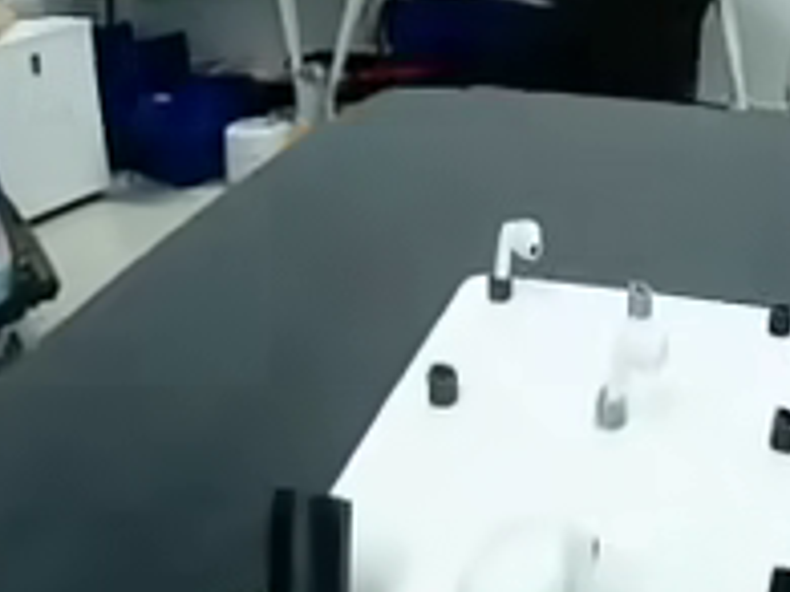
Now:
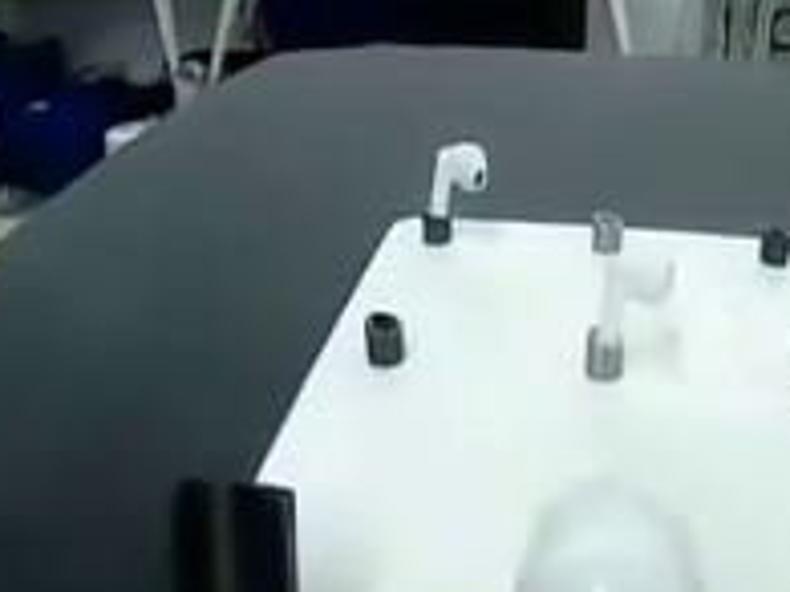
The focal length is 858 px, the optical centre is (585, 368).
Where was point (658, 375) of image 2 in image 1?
[653, 427]
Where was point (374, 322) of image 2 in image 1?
[435, 371]
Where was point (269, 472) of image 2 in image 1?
[339, 487]
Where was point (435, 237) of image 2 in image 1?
[497, 295]
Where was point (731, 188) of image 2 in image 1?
[769, 257]
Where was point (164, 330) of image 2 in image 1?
[269, 360]
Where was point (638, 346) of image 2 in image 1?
[638, 404]
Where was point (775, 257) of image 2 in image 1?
[780, 328]
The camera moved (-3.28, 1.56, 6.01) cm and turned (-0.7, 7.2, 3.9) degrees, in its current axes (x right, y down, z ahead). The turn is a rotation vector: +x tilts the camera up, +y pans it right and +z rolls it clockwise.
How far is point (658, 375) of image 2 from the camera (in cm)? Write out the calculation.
In image 1: (653, 427)
Lens distortion: small
With the camera's turn undone = (653, 427) rotated by (0.7, -7.2, -3.9) degrees = (549, 415)
Disparity in x = 549 - 658 = -109 px
Pixels from centre = 549 - 585 = -36 px
Depth = (focal length · move right - pixels from centre · move ahead) / disparity = (858 · (-3.28) - (-36) · 6.01) / (-109) = (-2814.24 - (-216.36)) / (-109) = -2597.88 / (-109) = 23.8 cm
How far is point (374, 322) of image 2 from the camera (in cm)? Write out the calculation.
In image 1: (435, 371)
Lens distortion: small
With the camera's turn undone = (435, 371) rotated by (0.7, -7.2, -3.9) degrees = (321, 375)
Disparity in x = 321 - 374 = -53 px
Pixels from centre = 321 - 585 = -264 px
Depth = (focal length · move right - pixels from centre · move ahead) / disparity = (858 · (-3.28) - (-264) · 6.01) / (-53) = (-2814.24 - (-1586.64)) / (-53) = -1227.6 / (-53) = 23.2 cm
